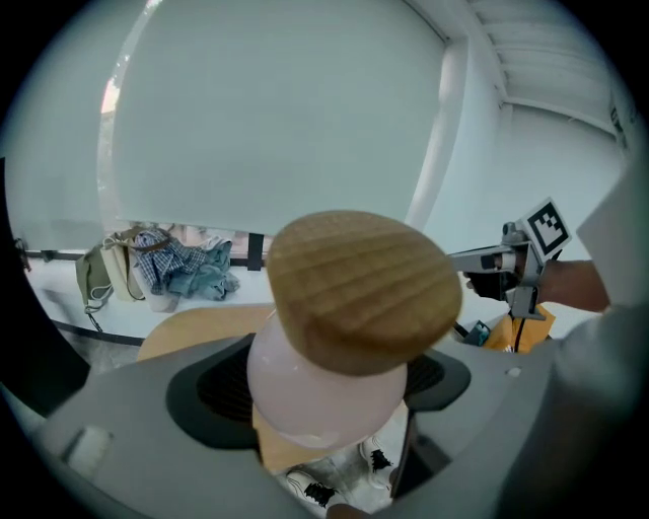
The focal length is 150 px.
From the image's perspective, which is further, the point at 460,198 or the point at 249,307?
the point at 460,198

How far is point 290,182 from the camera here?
2.111ft

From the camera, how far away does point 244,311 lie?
508 millimetres

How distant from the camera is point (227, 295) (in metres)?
0.622

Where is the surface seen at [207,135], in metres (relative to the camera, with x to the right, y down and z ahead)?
(-0.459, -0.485, 0.413)

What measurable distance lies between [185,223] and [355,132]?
91.1cm

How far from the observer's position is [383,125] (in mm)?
623

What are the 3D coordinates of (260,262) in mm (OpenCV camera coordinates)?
(-362, 20, 823)

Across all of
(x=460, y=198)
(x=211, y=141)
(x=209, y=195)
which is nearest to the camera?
(x=211, y=141)

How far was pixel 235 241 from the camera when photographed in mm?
758

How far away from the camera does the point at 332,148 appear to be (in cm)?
62.2

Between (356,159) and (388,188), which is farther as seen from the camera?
(388,188)

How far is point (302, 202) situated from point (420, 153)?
819 millimetres

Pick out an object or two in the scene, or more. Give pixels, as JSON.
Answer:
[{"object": "round wooden lid", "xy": [362, 290]}]

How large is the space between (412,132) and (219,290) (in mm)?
1319

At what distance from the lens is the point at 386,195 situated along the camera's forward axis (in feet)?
2.751

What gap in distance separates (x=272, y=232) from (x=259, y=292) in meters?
0.303

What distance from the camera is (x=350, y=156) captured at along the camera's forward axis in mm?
665
